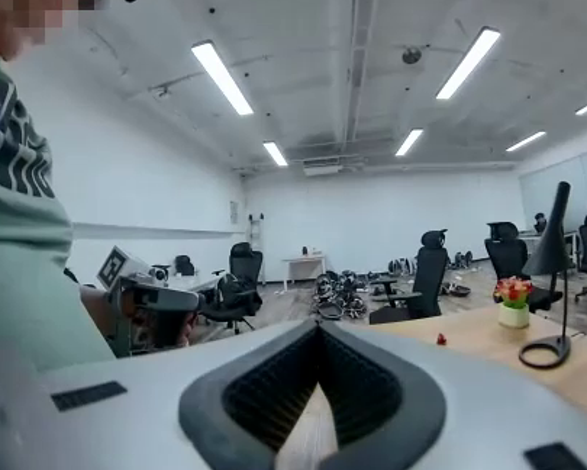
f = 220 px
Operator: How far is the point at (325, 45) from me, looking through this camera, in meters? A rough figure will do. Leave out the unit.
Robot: 2.08
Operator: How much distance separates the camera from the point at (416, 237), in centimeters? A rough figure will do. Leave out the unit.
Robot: 506
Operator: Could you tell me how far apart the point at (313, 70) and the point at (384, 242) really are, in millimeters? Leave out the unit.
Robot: 4216
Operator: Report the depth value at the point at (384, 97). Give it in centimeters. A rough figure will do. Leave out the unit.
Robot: 337
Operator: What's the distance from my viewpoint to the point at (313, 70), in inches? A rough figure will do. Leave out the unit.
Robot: 102
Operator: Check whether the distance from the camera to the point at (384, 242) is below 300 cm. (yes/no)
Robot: no
